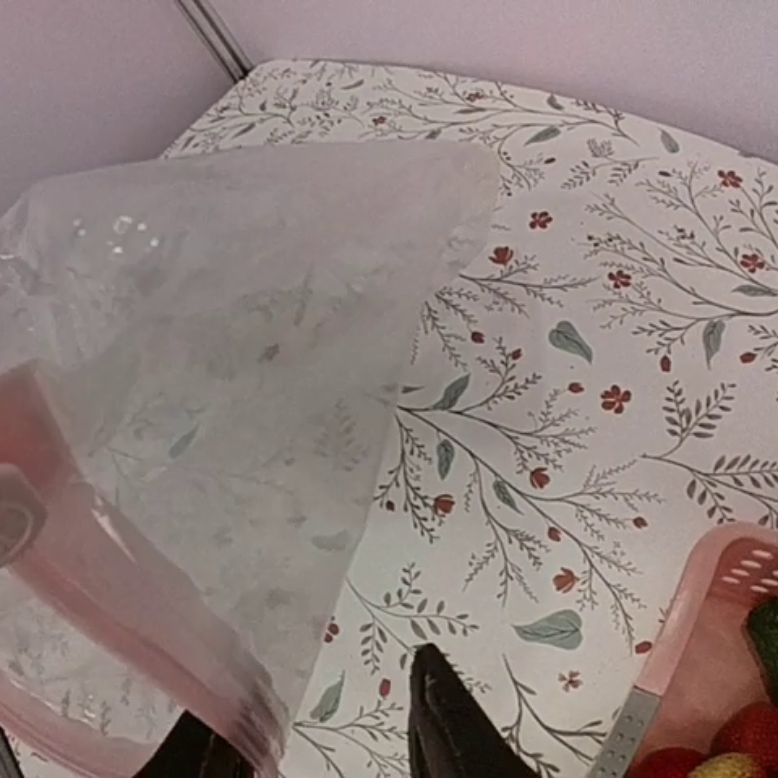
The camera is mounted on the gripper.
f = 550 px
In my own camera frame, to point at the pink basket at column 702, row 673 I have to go down.
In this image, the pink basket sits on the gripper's right.
